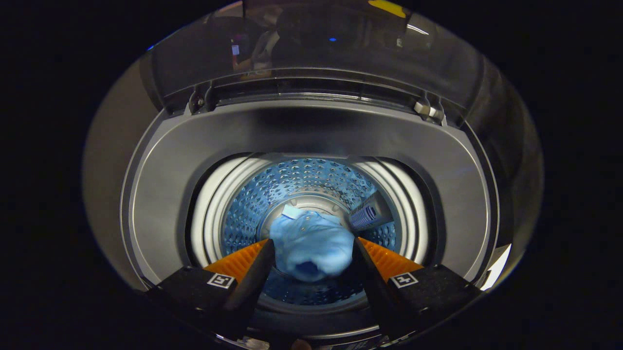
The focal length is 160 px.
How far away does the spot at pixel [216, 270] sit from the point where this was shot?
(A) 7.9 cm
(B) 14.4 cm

(A) 7.9 cm

